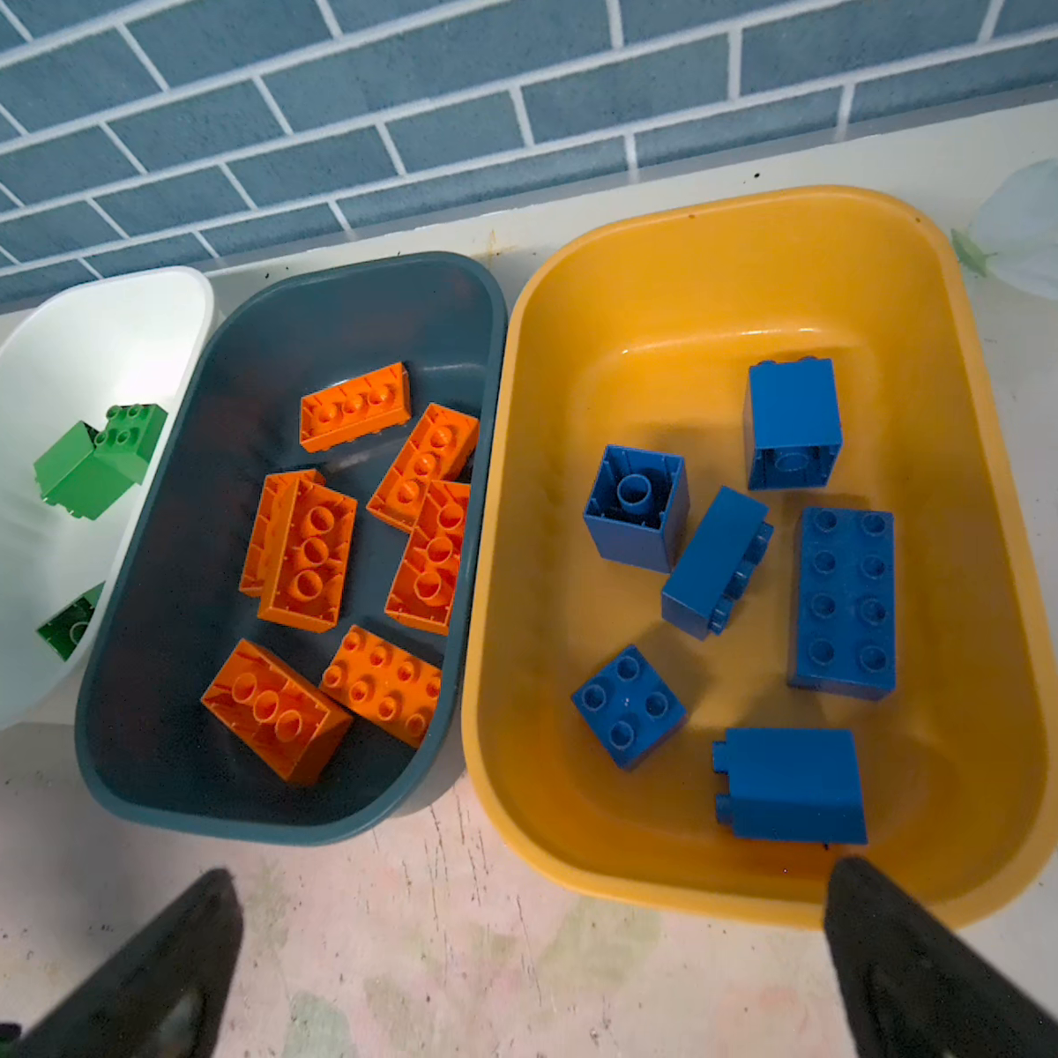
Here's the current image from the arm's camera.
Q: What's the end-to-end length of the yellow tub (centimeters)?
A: 24 cm, roughly.
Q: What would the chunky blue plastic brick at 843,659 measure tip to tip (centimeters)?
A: around 7 cm
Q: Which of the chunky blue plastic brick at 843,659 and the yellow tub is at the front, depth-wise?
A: Should be the chunky blue plastic brick.
